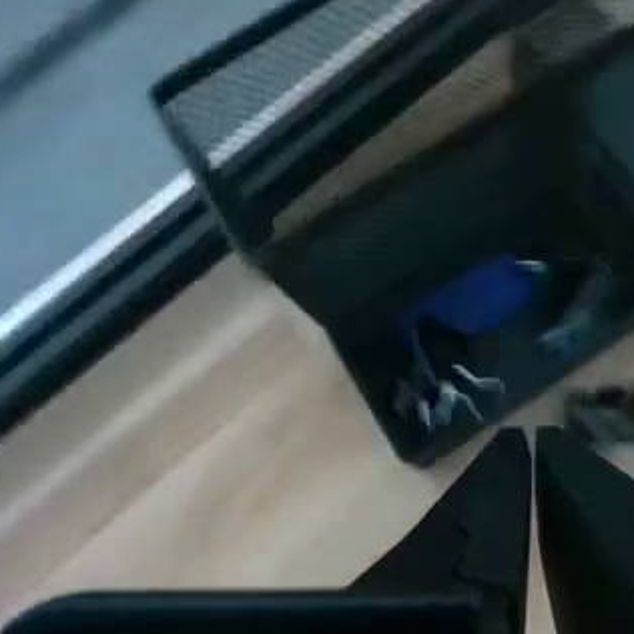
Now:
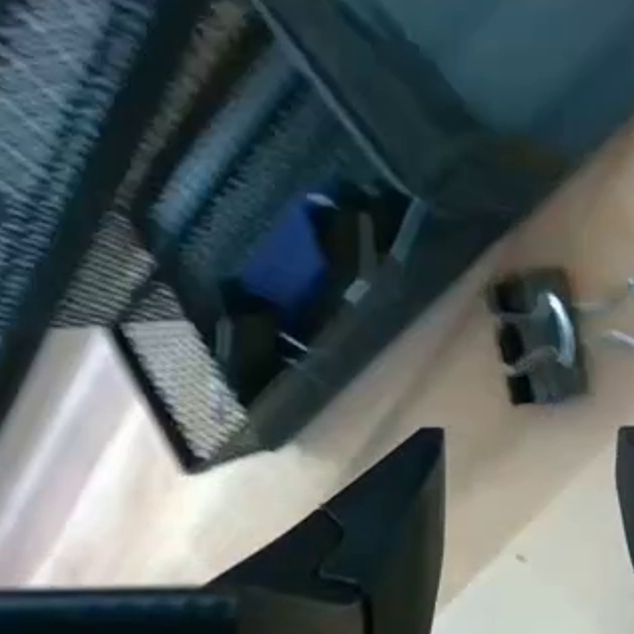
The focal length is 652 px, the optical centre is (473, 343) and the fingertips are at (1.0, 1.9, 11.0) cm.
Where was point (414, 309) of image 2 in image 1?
[575, 365]
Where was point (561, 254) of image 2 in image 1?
out of view
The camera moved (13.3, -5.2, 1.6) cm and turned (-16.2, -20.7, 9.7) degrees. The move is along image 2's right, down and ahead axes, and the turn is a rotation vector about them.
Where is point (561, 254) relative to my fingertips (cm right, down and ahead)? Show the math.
Match in image 1: out of view, so can't triangulate
Estimated depth: about 16.6 cm
Right of the camera = (x - centre x) * depth / focal length = (561 - 473) * 16.6 / 652 = 2.2 cm
Down from the camera = (y - centre y) * depth / focal length = (254 - 343) * 16.6 / 652 = -2.3 cm
From the fingertips = (right, down, depth) - fingertips = (2.2, -2.3, 16.6) - (1.0, 1.9, 11.0) = (1.2, -4.2, 5.6) cm
Between the fingers? no
